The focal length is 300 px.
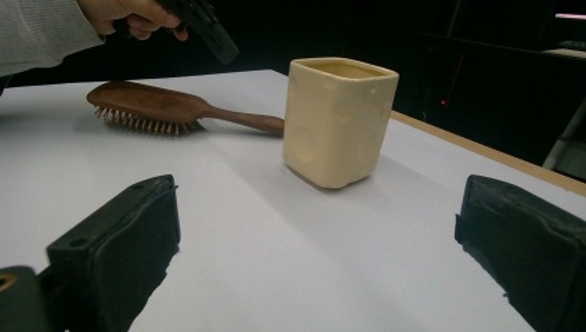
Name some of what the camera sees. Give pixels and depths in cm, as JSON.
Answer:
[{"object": "brush", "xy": [155, 107], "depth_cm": 35.3}, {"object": "cup", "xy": [337, 121], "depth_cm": 25.0}]

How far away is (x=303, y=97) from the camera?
267 mm

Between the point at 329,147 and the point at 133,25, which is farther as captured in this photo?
the point at 133,25

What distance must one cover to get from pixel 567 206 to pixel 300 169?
27.9cm

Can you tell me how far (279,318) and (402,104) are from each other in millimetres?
1638

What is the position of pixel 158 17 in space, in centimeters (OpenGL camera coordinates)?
(-14.7, 16.5, -32.9)

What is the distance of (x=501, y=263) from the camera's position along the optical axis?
76 mm

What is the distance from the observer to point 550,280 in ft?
0.207

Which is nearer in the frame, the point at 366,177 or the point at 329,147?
the point at 329,147

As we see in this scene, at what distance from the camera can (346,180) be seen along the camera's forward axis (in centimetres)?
28.6

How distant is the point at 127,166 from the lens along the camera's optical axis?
300 millimetres

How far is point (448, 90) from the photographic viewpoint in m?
1.886

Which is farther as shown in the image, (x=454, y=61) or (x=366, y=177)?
(x=454, y=61)

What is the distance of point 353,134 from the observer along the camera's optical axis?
0.260 metres

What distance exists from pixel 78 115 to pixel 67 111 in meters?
0.025

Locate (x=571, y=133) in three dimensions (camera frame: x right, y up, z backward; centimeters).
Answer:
(118.9, 14.2, -126.6)

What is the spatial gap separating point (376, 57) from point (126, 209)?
5.376 feet

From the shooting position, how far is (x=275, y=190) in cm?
28.6
